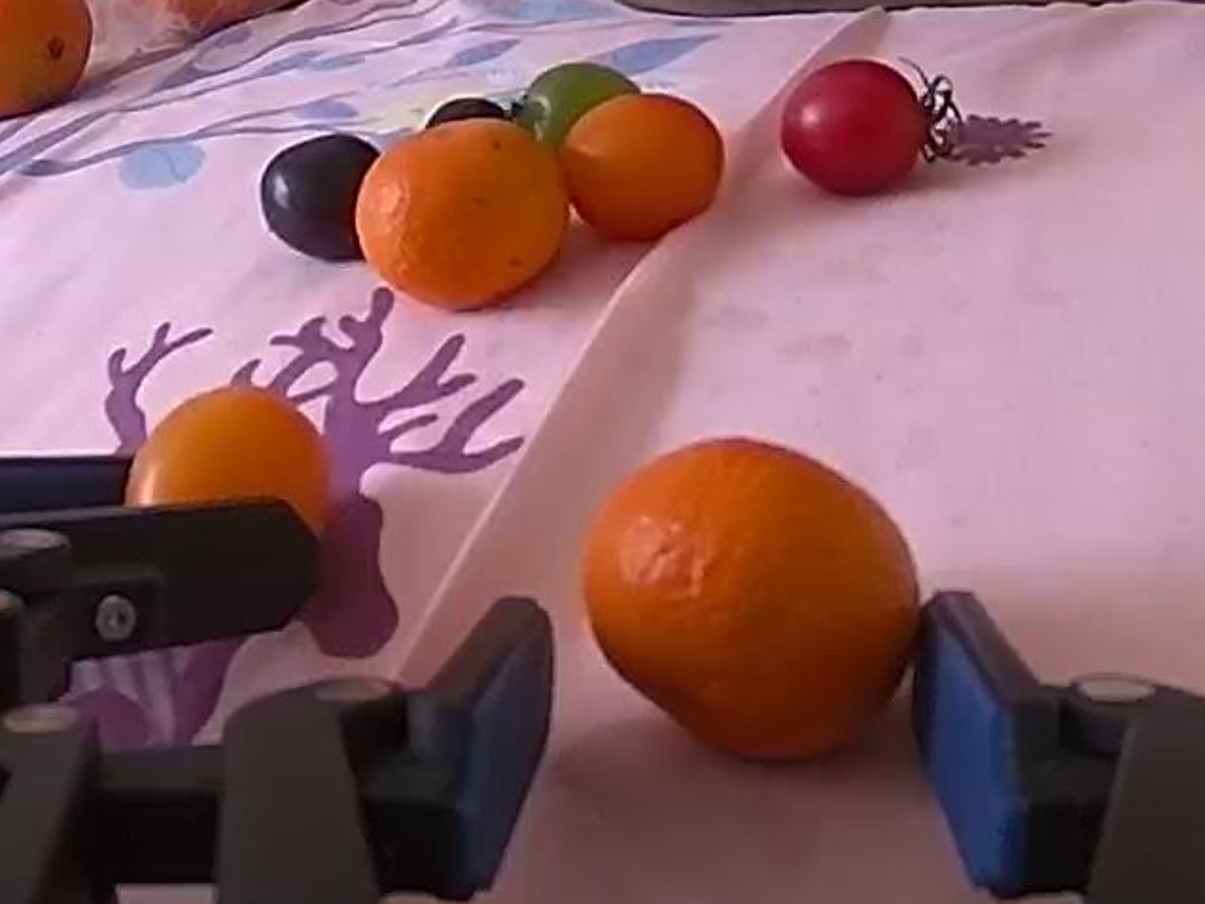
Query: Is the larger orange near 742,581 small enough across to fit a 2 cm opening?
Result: No
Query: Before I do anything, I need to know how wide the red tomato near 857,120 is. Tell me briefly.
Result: 2.9 cm wide.
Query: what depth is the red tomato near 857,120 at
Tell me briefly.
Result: Depth: 27.7 cm.
